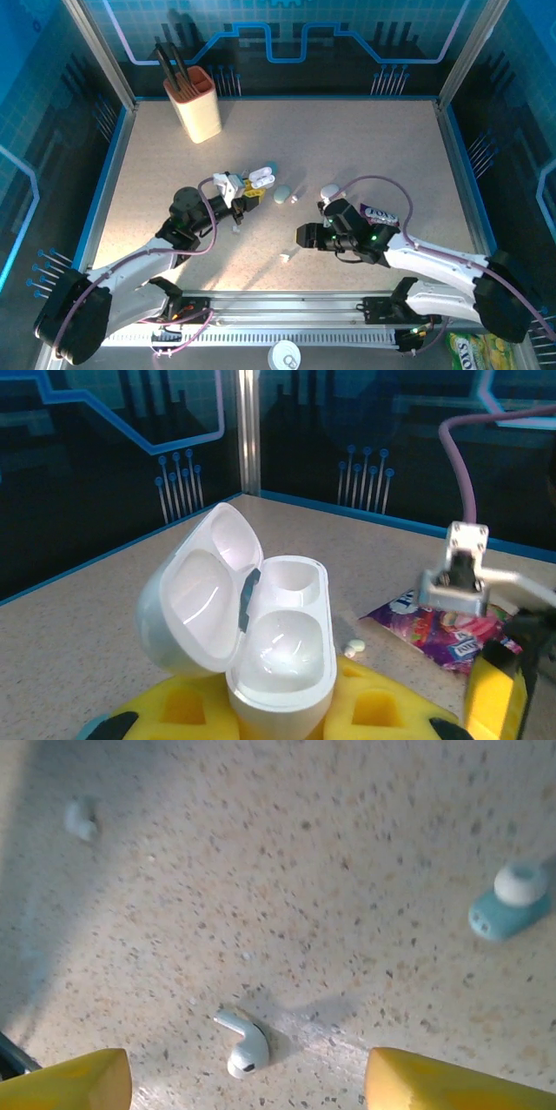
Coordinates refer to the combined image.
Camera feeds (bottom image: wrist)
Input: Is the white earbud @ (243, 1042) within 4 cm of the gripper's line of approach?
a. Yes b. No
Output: b. No
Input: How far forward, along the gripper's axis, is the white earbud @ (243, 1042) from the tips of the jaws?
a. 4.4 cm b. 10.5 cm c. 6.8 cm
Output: c. 6.8 cm
